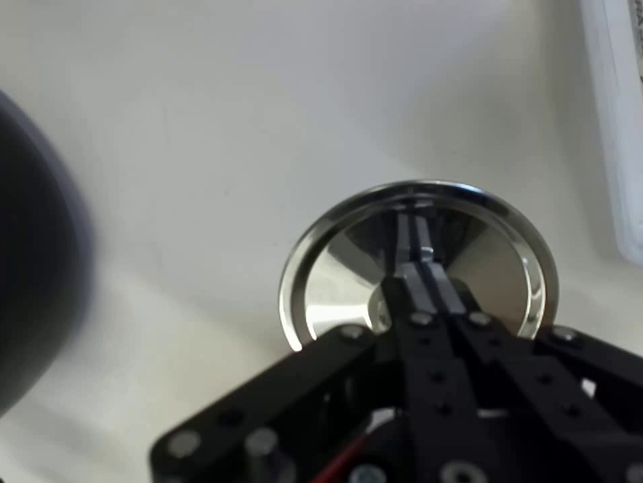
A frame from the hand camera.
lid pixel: [485, 268]
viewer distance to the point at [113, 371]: 35 cm
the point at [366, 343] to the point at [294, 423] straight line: 3 cm
